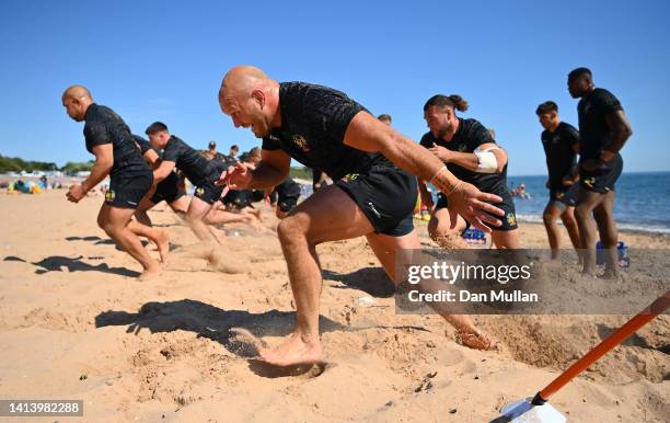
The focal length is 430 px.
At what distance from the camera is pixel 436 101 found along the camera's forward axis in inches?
165

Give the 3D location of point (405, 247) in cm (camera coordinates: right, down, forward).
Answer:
(44, 22, 270)

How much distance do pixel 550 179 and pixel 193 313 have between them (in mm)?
4904

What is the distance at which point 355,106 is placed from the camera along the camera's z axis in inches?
88.5

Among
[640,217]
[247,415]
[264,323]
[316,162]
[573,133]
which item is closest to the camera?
[247,415]

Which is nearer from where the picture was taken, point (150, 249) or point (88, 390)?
point (88, 390)

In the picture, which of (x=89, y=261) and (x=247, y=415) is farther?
(x=89, y=261)

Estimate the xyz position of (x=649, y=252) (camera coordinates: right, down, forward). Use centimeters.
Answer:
(565, 74, 770)

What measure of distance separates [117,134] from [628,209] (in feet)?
73.6

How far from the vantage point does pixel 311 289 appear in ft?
8.07

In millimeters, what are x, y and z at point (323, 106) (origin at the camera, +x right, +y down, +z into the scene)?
(-61, -555, 2277)

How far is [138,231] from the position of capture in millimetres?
5336

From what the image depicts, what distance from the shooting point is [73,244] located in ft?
22.9

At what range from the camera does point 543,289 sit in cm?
395

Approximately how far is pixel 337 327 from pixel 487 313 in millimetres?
1203

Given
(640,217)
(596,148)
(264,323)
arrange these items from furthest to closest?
(640,217) → (596,148) → (264,323)

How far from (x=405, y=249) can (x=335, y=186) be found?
0.64 m

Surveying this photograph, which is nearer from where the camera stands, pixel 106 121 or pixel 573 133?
pixel 106 121

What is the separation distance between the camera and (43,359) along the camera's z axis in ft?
8.67

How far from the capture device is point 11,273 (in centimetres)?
481

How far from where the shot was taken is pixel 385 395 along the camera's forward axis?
2.07 m

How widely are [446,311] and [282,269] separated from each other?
2.61 m

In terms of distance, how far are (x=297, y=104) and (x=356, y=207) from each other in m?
0.66
